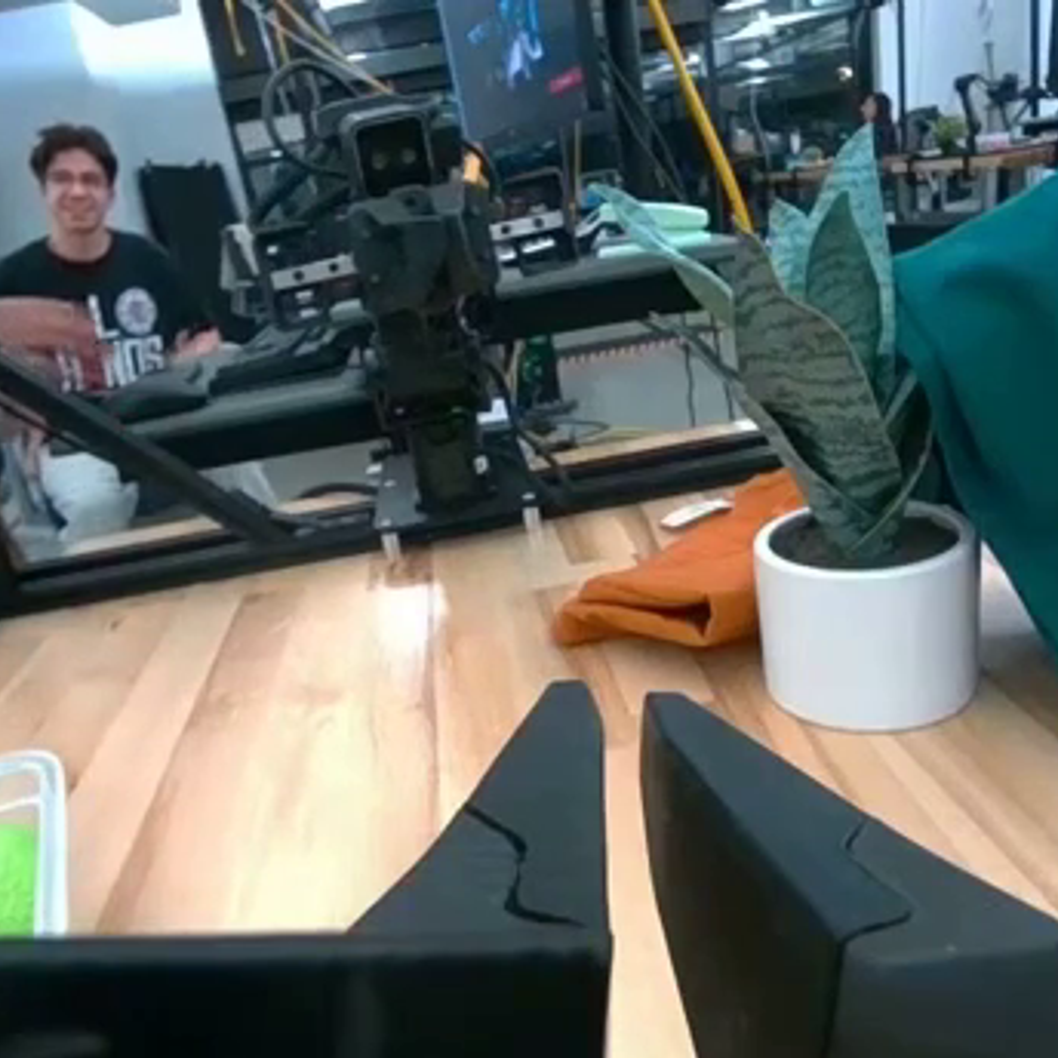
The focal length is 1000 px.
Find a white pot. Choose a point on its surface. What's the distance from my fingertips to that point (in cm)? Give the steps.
Where the fingertips would meet: pixel (600, 732), depth ≈ 10.9 cm
White pot: pixel (865, 628), depth ≈ 41.6 cm
Forward = object depth − fingertip depth = 41.6 − 10.9 = 30.7 cm
Right of the fingertips ≈ 14.1 cm
Down from the fingertips ≈ 0.9 cm
Total distance = √(forward² + right² + down²) = √(30.7² + 14.1² + 0.9²) = 33.8 cm
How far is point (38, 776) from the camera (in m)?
0.370
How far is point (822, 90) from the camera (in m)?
4.376
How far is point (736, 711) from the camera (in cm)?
46.7
